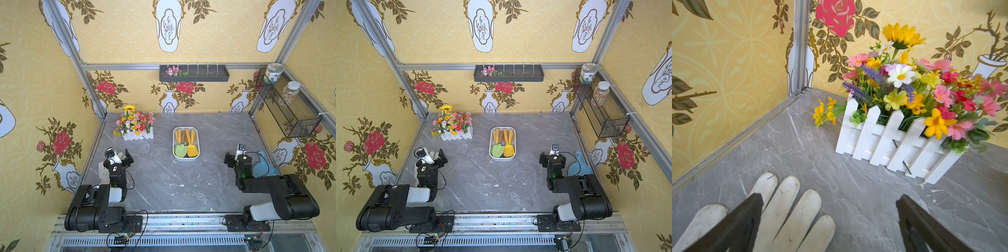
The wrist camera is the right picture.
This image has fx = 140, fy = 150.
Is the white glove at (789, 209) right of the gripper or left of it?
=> left
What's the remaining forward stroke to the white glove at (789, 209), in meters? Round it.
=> 0.06 meters
